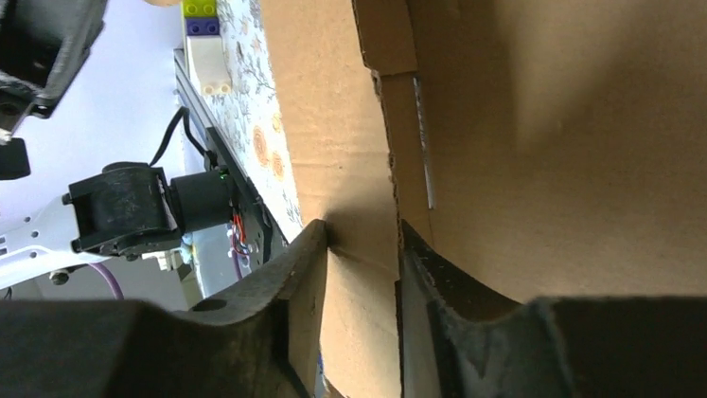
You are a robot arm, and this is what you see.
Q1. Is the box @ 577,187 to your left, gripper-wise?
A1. No

